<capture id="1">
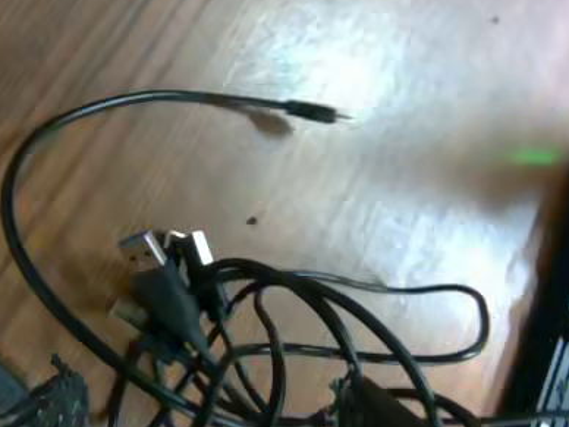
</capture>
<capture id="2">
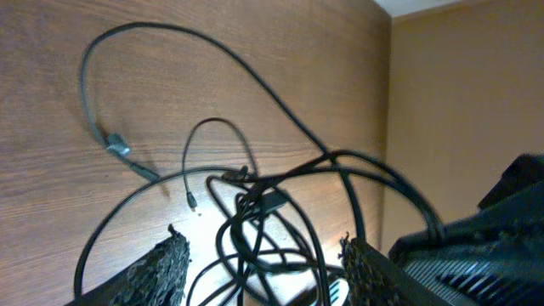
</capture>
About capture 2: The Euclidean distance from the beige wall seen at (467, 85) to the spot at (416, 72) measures 14.8 cm.
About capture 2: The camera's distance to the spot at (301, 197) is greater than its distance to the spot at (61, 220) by 30.5 cm.
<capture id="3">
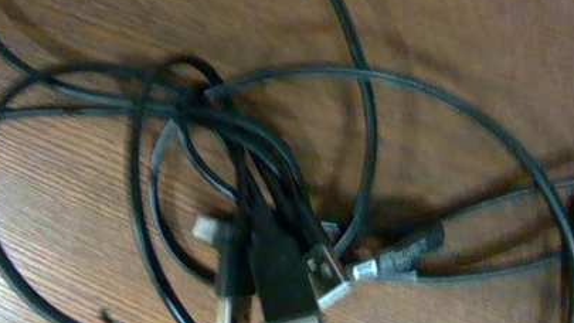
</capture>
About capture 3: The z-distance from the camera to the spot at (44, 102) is 16.2 cm.
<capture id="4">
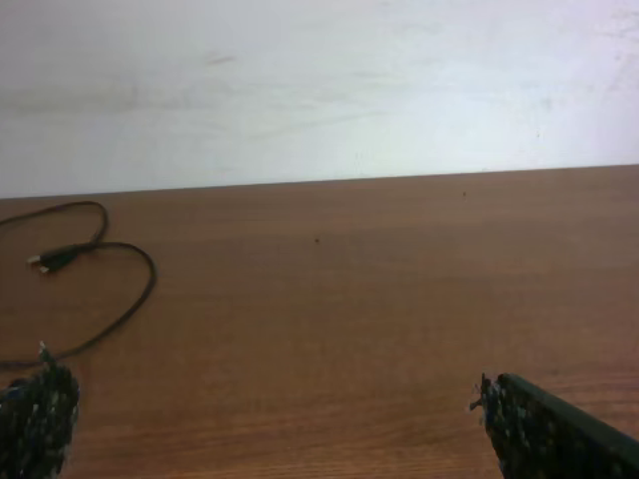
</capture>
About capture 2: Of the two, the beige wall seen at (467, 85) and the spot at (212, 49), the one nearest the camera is the spot at (212, 49).
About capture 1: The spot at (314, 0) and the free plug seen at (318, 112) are 5.2 cm apart.
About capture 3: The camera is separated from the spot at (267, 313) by 12.4 cm.
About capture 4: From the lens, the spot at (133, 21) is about 50.5 cm away.
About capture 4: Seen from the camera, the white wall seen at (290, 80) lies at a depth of 56.1 cm.
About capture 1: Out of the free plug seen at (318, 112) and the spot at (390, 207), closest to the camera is the free plug seen at (318, 112).
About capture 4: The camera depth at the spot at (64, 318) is 36.4 cm.
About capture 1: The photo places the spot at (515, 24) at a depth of 32.8 cm.
